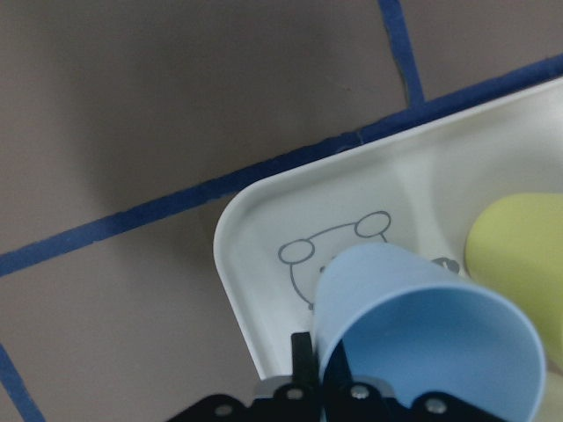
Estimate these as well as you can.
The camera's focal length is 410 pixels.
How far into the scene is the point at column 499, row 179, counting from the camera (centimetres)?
20.4
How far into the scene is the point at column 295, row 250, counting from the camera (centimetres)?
20.0
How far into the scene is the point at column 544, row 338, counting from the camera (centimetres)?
14.7
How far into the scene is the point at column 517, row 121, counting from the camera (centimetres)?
19.9
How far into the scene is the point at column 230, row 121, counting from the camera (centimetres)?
18.8
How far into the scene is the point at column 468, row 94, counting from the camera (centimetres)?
19.8
